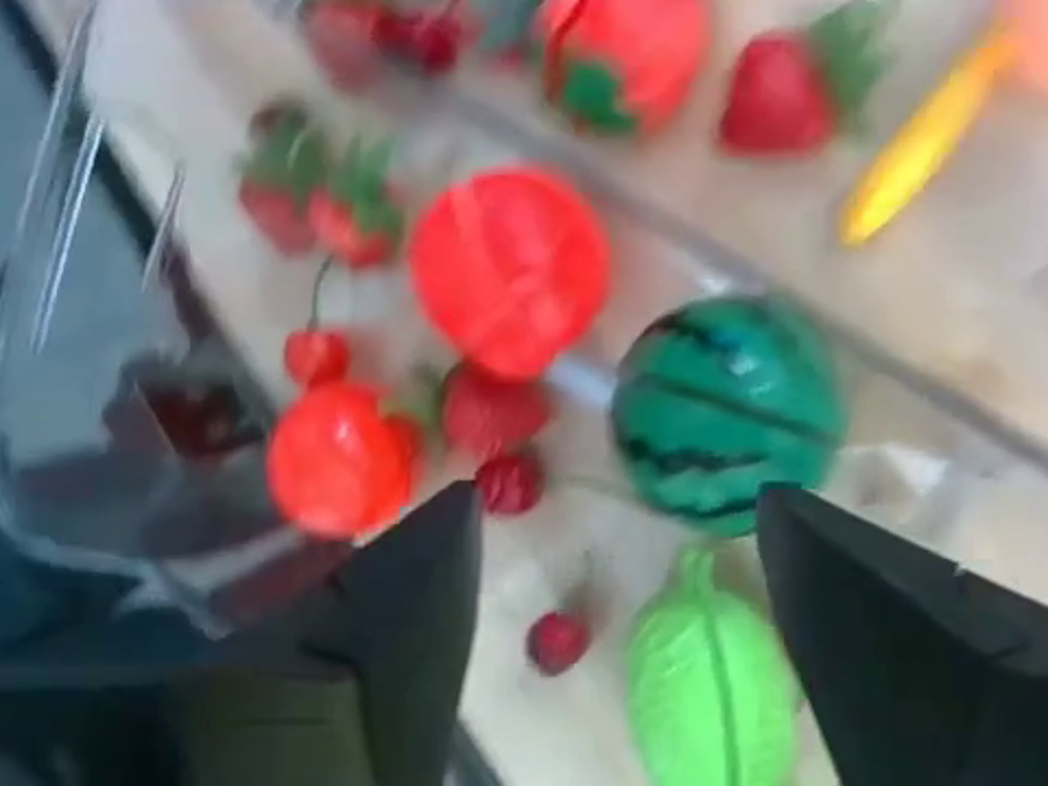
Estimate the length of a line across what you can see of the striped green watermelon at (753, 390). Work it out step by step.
Real size ≈ 5.7 cm
Edges: (631, 479), (822, 341)
Apparent size = sqrt((822 - 631)^2 + (479 - 341)^2) = 236 px
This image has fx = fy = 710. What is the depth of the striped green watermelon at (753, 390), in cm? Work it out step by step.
Depth = focal length * real size / apparent size = 710 * 5.7 / 236 = 17.1 cm
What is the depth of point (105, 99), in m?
0.316
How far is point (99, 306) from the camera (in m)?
0.334
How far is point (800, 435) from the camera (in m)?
0.163
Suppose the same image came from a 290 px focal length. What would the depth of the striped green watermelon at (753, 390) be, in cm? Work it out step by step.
Depth = focal length * real size / apparent size = 290 * 5.7 / 236 = 7.0 cm
